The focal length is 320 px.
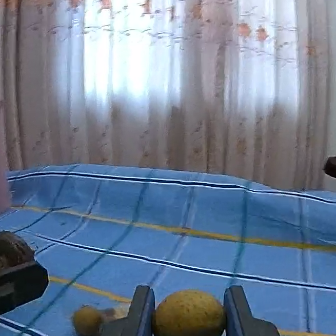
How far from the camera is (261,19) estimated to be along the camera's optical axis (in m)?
1.722

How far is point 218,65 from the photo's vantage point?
5.081 ft

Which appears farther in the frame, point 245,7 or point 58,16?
point 245,7

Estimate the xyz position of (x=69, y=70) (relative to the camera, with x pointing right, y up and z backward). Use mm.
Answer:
(-377, 384, -1134)

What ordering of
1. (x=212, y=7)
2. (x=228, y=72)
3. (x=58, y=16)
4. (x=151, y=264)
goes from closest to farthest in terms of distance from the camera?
(x=151, y=264)
(x=58, y=16)
(x=212, y=7)
(x=228, y=72)

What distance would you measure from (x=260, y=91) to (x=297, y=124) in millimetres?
431

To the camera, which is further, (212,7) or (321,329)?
(212,7)

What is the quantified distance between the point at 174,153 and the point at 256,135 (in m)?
0.604

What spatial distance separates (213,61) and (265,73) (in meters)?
0.501

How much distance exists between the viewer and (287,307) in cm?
25.0

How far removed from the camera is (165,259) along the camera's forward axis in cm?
34.4

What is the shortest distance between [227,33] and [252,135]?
611mm

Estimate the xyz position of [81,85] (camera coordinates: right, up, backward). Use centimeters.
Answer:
(-33.1, 32.0, -115.1)

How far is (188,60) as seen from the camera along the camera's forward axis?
1.451 m

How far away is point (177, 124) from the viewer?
1520mm

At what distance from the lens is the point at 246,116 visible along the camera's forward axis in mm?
1759

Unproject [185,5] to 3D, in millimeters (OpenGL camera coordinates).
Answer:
(71, 798, -1391)

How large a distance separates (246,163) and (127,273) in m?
1.583

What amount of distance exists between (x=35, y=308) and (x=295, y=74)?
212.6 cm

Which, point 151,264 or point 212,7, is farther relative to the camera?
point 212,7

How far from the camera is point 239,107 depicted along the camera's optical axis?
1.714m

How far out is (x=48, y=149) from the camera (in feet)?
3.701

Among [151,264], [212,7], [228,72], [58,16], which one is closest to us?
[151,264]
